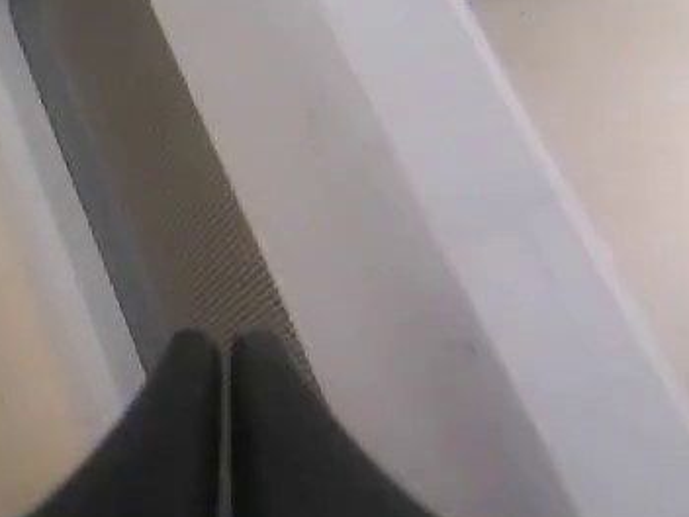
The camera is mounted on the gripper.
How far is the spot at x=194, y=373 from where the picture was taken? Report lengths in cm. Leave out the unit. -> 10.2
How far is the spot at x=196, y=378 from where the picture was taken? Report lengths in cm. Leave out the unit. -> 10.1
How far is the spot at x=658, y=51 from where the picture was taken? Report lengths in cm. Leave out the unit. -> 59.1
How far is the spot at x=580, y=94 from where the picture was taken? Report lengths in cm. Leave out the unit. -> 55.1
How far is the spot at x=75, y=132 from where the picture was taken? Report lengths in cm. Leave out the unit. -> 31.3
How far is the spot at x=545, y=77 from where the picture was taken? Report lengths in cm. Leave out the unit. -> 54.5
